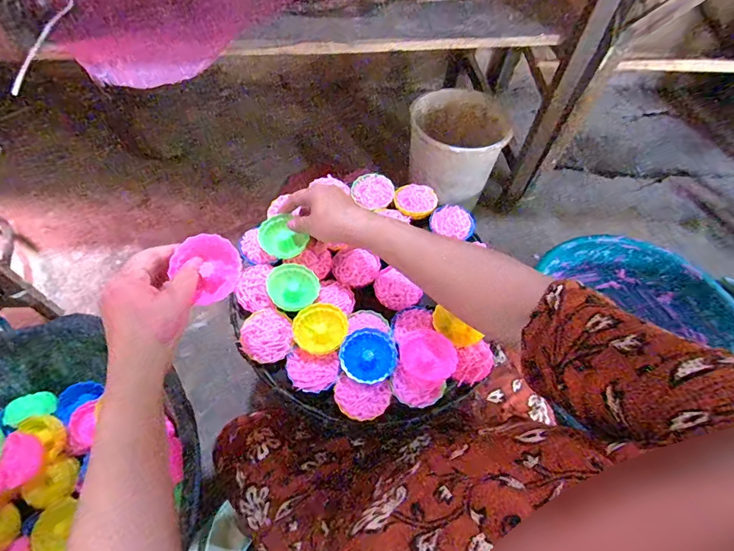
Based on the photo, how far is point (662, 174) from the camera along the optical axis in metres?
1.254

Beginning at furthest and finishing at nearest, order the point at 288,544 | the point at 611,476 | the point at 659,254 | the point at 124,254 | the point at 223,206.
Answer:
the point at 223,206 > the point at 124,254 > the point at 659,254 > the point at 288,544 > the point at 611,476

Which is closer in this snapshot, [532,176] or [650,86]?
[532,176]

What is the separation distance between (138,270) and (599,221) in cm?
114.2

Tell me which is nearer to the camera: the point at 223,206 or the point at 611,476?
the point at 611,476

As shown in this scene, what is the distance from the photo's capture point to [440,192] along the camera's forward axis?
1021 mm

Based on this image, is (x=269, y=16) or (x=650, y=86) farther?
(x=650, y=86)

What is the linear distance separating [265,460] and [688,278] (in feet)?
2.830

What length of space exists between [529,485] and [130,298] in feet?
1.073

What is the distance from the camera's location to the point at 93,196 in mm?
1082

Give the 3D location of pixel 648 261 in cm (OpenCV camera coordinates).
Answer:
(58.8, -3.0, 85.7)

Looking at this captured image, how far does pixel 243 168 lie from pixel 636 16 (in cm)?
98.0

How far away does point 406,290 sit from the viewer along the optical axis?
0.513 meters

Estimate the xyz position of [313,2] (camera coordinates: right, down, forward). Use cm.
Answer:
(-9.8, -49.7, 74.5)

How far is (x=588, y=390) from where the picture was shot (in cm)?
29.6

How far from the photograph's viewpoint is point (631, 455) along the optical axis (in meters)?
0.248

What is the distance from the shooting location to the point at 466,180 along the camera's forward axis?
3.228 feet

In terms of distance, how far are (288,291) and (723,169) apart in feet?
4.396

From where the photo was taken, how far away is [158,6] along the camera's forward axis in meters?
0.728

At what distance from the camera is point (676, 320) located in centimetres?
86.1

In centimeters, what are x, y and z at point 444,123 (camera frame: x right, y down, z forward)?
(18.9, -37.2, 100.5)

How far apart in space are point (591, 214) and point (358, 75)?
782mm

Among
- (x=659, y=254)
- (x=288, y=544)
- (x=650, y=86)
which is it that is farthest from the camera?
(x=650, y=86)
